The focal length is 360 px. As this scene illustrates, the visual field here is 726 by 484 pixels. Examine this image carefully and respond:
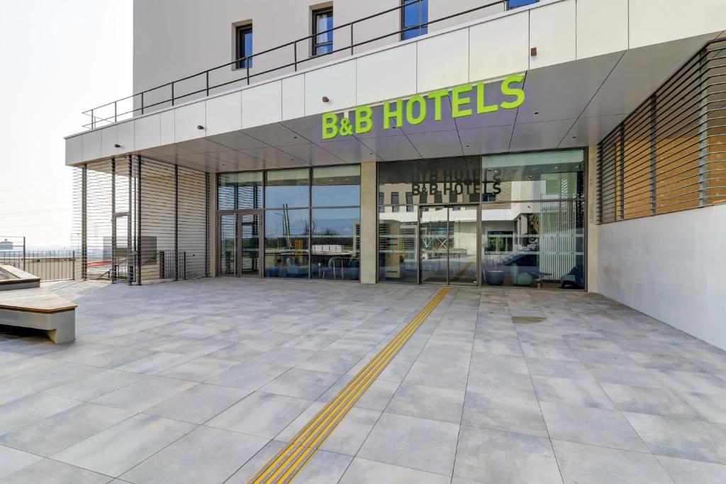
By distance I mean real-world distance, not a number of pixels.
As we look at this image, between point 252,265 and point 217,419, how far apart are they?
12627 millimetres

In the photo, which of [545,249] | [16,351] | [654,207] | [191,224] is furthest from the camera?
[191,224]

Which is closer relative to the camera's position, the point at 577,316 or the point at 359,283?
the point at 577,316

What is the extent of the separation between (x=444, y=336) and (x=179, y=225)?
13042 millimetres

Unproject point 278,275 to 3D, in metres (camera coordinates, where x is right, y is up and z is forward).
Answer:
(-3.47, -1.38, 14.74)

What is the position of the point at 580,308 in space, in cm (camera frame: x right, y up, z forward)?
(513, -157, 841)

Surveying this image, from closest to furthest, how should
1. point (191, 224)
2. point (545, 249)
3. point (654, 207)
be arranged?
point (654, 207) < point (545, 249) < point (191, 224)

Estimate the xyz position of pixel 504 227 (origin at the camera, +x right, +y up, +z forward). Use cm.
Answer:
(469, 49, 1183)

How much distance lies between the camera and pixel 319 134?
1005cm

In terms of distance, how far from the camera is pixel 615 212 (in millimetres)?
9367

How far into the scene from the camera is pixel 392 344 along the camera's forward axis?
18.4 feet

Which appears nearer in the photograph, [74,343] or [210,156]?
[74,343]

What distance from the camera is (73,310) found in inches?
227

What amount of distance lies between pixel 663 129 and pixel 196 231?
15.8m

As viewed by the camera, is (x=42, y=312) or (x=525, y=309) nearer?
(x=42, y=312)

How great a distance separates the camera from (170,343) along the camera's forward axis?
5.63 meters

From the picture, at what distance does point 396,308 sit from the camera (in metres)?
8.50

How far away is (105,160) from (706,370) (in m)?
18.0

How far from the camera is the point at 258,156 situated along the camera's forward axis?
12727 millimetres

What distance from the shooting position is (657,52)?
5766mm

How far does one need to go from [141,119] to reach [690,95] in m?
14.5

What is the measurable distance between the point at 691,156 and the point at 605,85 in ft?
6.45

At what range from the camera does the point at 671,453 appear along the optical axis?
2.74 m
